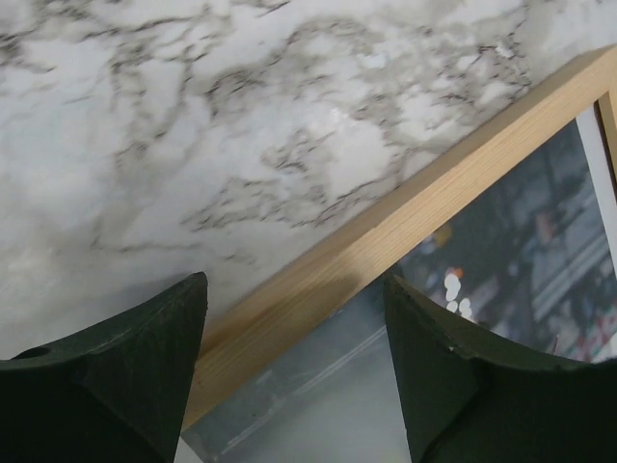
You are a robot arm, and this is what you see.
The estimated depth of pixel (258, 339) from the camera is 152 mm.
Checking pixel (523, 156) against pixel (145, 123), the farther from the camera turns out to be pixel (523, 156).
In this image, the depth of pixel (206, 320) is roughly 157 mm.
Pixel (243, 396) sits 168 mm from the camera.
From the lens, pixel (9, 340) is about 129 mm away.
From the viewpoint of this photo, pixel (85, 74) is 128 mm away.
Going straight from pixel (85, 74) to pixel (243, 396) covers 141 mm.
